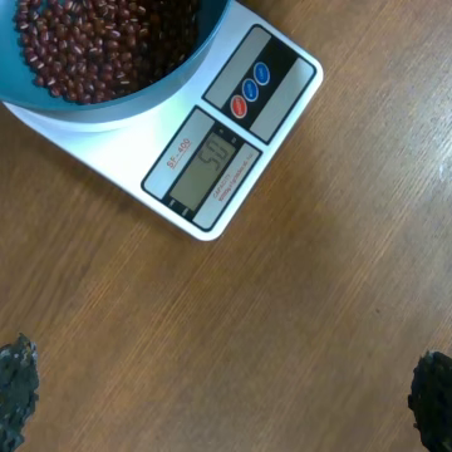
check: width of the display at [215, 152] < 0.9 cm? no
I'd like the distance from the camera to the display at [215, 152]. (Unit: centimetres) roughly 27.7 cm
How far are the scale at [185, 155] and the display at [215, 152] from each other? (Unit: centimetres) roughly 2.0 cm
